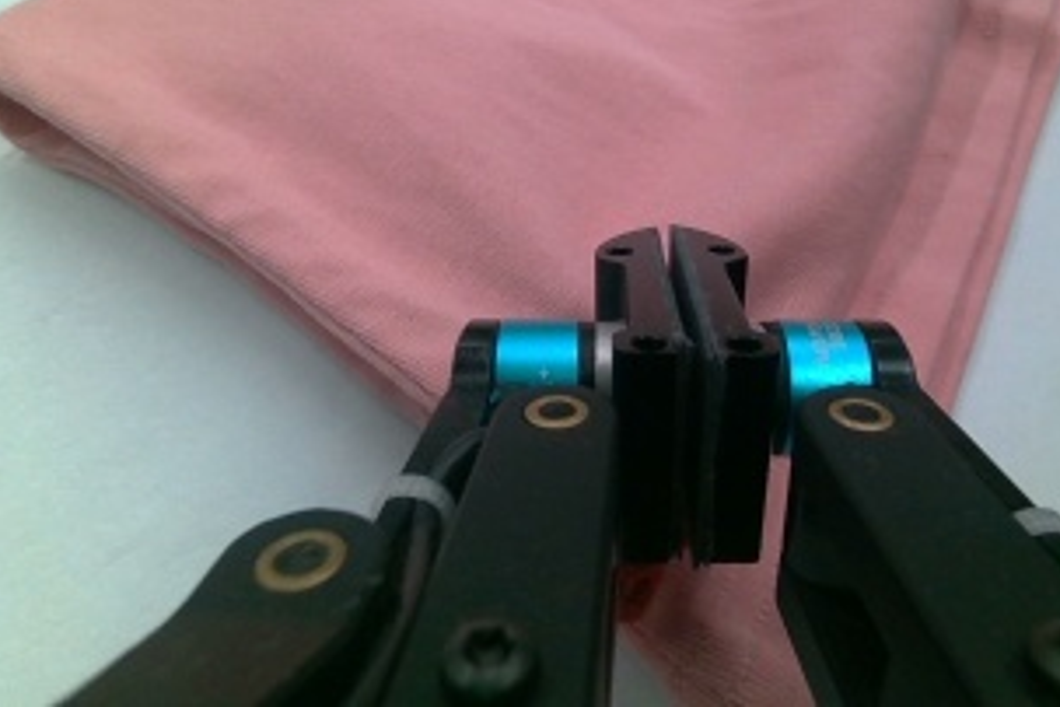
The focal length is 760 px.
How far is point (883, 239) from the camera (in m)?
0.147
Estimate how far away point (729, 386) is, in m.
0.078
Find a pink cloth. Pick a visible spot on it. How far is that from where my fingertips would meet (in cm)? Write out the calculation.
Where the fingertips would meet: at (663, 337), depth ≈ 11.4 cm
Pink cloth: at (435, 71), depth ≈ 15.8 cm
Forward = object depth - fingertip depth = 15.8 - 11.4 = 4.4 cm
Right of the fingertips ≈ -4.3 cm
Down from the fingertips ≈ -5.2 cm
Total distance = sqrt(forward^2 + right^2 + down^2) = sqrt(4.4^2 + (-4.3)^2 + (-5.2)^2) = 8.1 cm
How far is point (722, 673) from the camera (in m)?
0.093
